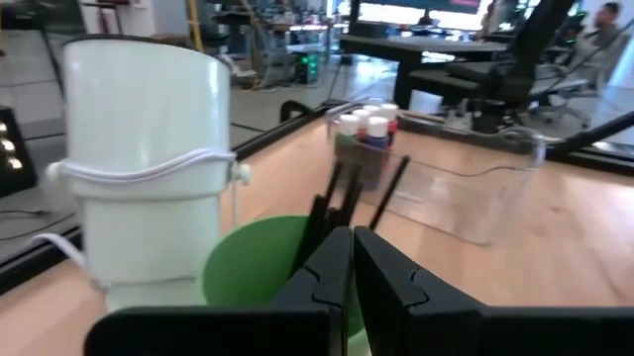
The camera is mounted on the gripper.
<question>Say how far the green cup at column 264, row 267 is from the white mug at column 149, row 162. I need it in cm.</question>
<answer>9.3 centimetres</answer>
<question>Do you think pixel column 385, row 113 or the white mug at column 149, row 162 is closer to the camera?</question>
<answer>the white mug at column 149, row 162</answer>
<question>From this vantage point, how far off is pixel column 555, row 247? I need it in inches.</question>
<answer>14.8 inches</answer>
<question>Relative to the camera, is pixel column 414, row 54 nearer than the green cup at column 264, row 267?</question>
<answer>no</answer>
